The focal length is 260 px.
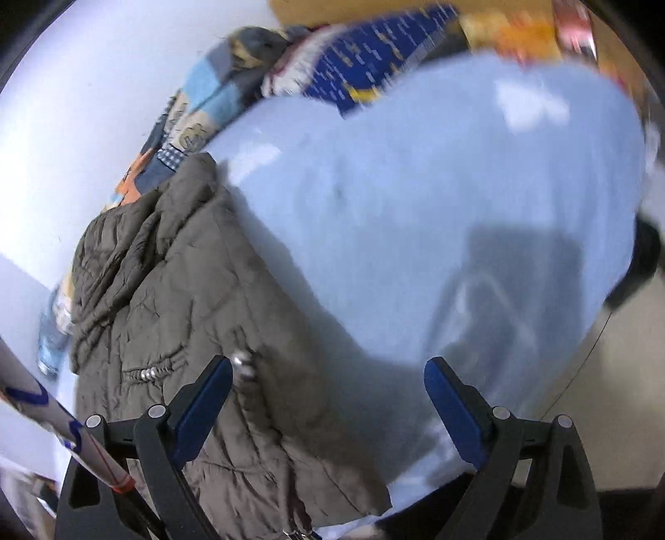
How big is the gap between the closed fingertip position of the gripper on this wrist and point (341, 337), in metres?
0.027

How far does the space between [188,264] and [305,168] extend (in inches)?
6.64

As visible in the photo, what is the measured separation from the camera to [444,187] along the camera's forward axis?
0.175m

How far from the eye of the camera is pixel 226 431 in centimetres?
11.4

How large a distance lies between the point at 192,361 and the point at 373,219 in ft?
0.555

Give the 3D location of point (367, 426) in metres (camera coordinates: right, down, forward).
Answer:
(0.022, 0.077, 0.124)

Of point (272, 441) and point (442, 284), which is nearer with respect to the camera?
point (272, 441)

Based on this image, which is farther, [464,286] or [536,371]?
[464,286]

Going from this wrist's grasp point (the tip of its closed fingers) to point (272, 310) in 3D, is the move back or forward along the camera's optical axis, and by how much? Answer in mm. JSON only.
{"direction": "forward", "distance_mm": 22}

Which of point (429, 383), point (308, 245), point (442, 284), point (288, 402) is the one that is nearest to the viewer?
point (429, 383)

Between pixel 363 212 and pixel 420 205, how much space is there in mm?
46

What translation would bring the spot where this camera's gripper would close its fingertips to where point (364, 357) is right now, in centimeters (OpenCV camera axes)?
(2.0, 0.5, 1.4)

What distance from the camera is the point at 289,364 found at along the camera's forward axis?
130 millimetres

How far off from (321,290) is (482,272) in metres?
0.108

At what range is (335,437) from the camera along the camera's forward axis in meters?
0.107

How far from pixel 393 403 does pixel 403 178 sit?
0.175 metres

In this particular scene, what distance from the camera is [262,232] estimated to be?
0.793 ft

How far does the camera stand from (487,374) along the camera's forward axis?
0.108 meters

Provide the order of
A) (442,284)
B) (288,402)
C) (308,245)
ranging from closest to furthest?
1. (288,402)
2. (442,284)
3. (308,245)

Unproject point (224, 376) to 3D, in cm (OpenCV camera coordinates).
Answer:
(-4.4, 3.9, 9.8)

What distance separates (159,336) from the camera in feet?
0.608

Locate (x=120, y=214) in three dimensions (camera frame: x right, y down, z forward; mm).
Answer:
(-352, -121, 316)

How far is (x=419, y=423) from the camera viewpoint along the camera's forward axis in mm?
113

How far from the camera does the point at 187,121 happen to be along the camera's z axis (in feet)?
1.752

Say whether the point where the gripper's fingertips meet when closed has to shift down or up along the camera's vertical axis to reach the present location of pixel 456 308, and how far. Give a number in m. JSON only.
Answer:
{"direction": "up", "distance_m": 0.023}

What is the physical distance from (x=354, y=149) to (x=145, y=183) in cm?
64.8

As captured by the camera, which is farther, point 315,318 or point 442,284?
point 315,318
